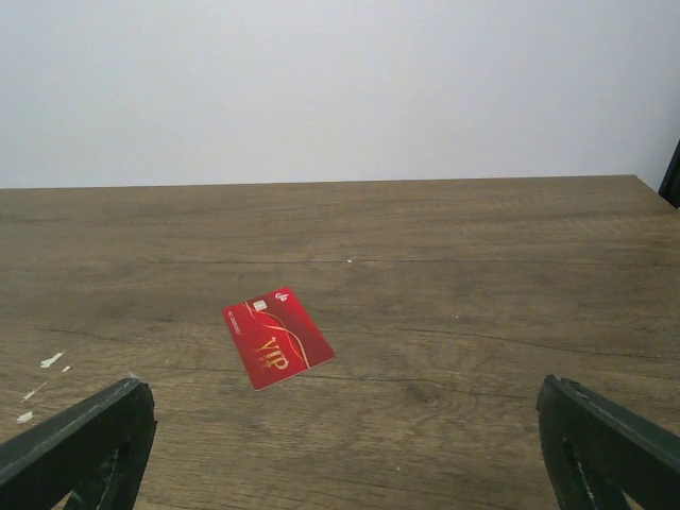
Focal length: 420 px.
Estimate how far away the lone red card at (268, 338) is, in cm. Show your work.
Real size ≈ 5.4 cm
Edge pixels: (238, 351), (312, 320)
Size in the image = √((312 - 238)² + (351 - 320)²) = 80 px
Depth = focal length · real size / size in the image = 420 · 5.4 / 80 = 28.4 cm
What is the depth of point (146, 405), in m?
0.09
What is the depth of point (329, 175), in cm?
49.7
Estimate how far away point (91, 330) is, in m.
0.30
